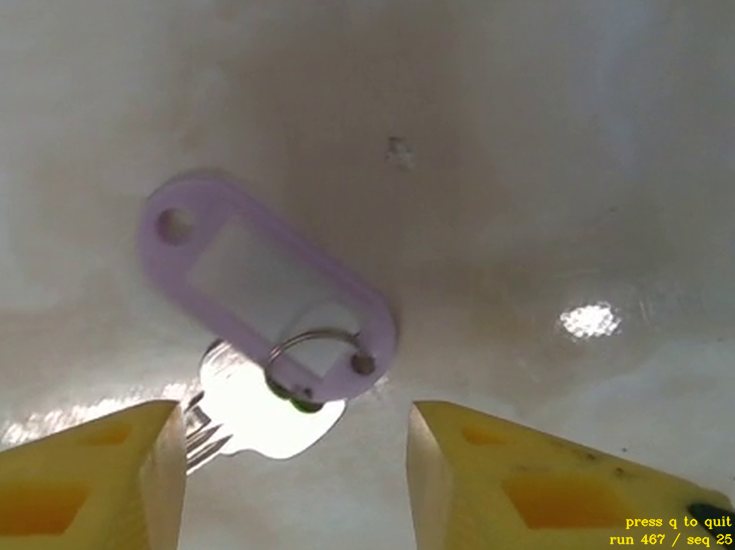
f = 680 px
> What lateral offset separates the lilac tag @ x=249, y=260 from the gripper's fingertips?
Left 0.8cm.
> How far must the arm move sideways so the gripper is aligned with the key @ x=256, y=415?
Left 0.7cm.
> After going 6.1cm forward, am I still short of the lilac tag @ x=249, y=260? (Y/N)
N.
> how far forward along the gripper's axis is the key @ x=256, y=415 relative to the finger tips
2.3cm.
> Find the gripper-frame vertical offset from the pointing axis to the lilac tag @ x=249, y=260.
Up 0.9cm.
